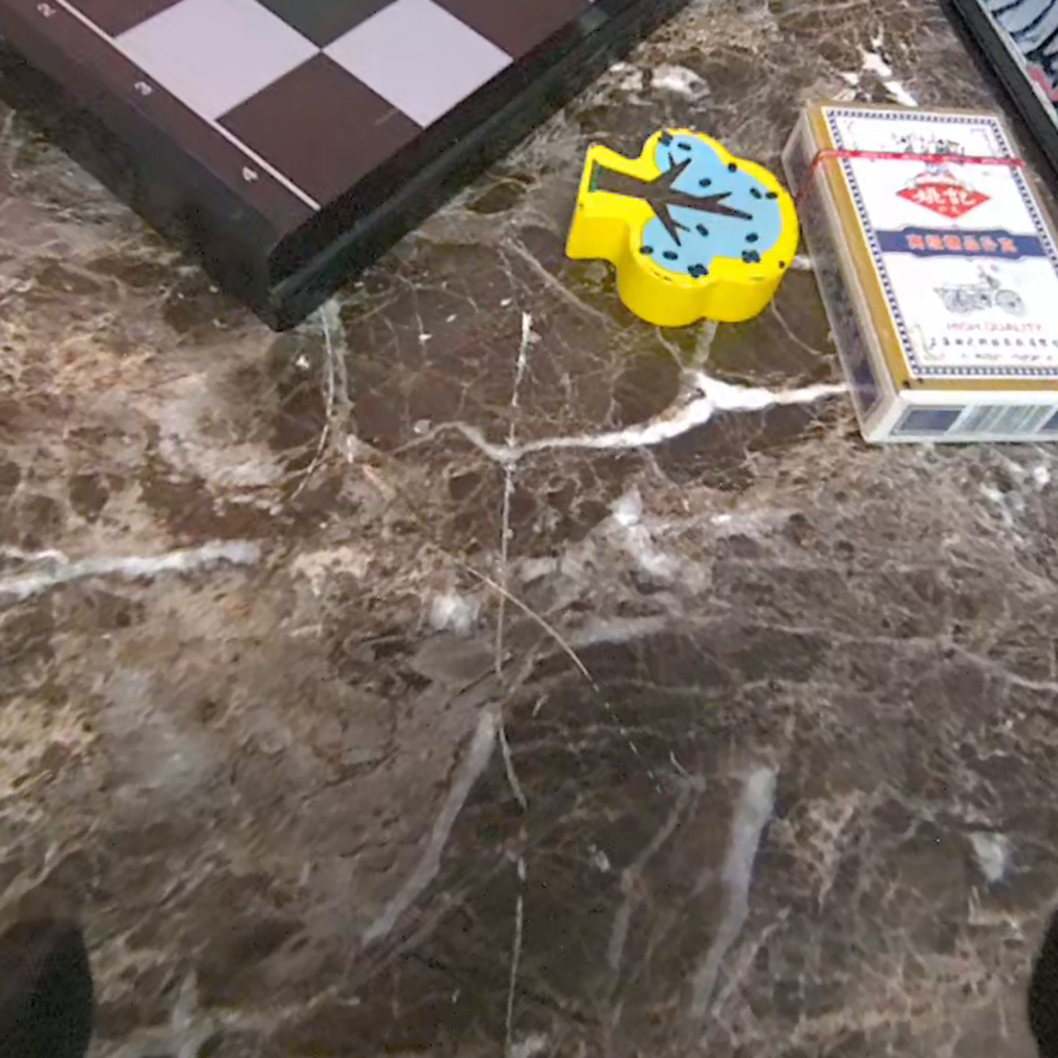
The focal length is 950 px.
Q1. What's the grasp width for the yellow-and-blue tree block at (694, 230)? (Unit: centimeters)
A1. 5.4 cm

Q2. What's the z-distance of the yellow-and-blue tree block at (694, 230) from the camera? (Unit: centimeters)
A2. 23.0 cm

